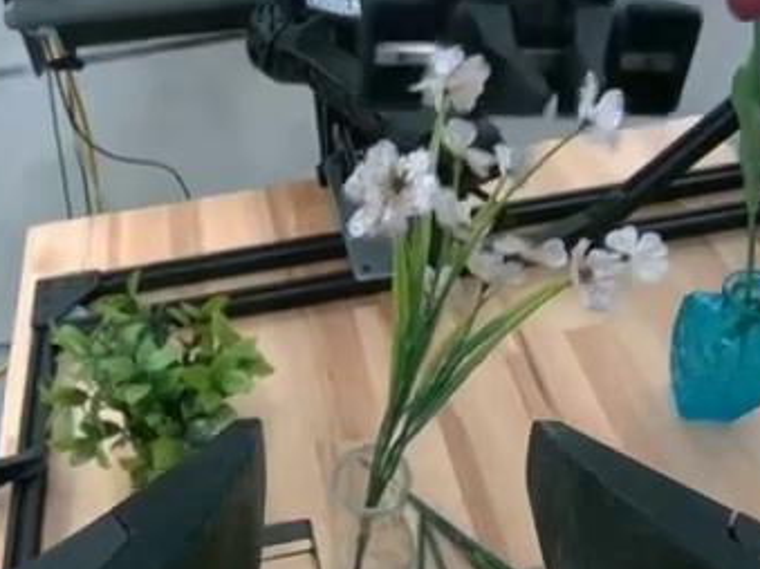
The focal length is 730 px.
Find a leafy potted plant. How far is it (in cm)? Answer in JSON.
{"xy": [160, 364], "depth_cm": 45.5}
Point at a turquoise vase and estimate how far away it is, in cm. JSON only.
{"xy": [734, 348], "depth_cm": 51.7}
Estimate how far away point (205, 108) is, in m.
2.51
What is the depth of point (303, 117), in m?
2.43
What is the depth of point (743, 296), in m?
0.51
